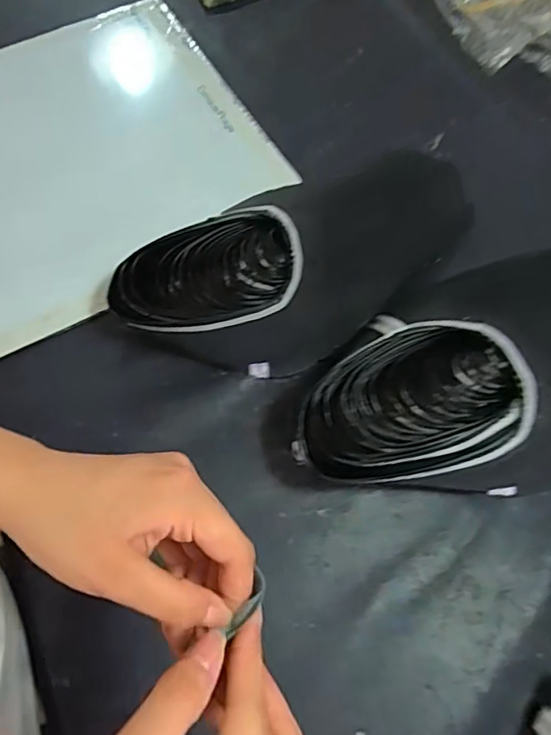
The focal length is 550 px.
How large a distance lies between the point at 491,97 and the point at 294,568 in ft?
1.812

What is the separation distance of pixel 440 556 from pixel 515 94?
1.697 feet

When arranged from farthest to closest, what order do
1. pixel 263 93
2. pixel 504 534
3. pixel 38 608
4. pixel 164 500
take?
pixel 263 93, pixel 504 534, pixel 38 608, pixel 164 500

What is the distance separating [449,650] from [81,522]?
32.3 cm

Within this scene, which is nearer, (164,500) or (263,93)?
(164,500)

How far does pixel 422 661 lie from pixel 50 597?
278 millimetres

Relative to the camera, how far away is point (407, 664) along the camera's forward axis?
44.6cm

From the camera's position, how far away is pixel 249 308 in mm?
455

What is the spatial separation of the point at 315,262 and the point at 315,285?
0.059ft

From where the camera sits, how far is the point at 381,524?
47.3 cm

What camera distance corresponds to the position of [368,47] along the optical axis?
0.653 meters

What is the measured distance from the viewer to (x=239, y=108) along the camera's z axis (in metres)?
0.599

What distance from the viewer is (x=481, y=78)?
2.120 ft

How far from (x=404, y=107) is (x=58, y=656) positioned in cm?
63.2

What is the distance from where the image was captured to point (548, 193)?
606 mm

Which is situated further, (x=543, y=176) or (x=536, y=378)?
(x=543, y=176)

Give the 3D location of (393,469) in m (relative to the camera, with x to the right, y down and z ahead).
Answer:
(0.079, 0.067, 0.427)

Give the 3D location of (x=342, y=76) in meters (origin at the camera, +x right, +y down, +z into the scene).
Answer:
(0.078, -0.356, 0.638)

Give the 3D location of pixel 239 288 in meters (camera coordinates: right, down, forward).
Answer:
(-0.034, -0.071, 0.463)

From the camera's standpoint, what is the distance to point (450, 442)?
0.427 metres

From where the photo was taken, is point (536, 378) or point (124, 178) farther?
point (124, 178)

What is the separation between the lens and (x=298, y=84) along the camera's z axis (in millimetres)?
627

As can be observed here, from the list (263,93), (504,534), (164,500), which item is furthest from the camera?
(263,93)
